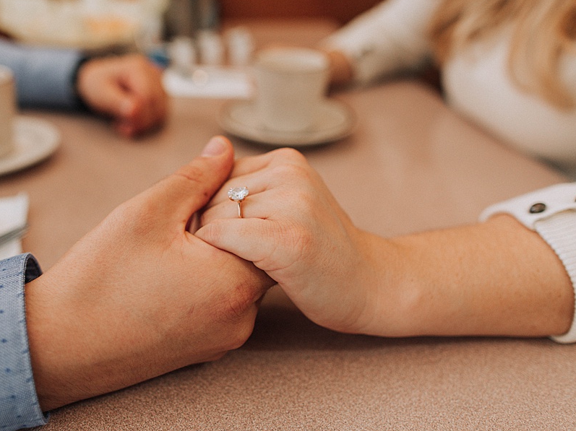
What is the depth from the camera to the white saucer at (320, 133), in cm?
73.8
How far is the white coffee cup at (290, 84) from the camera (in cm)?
70.8
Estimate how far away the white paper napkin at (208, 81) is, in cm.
104.3
